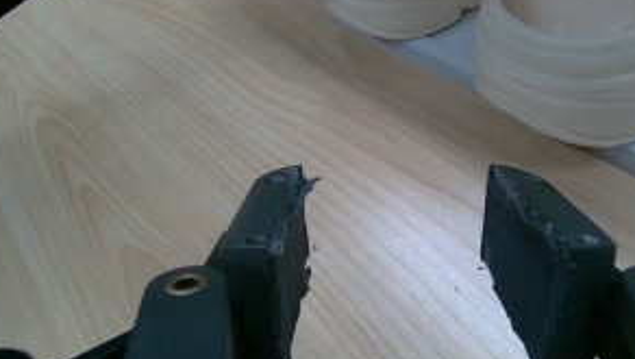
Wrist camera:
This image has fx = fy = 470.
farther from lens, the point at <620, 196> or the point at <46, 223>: point at <46, 223>
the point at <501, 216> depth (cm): 9.1
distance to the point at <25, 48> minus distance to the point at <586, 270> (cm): 33.2
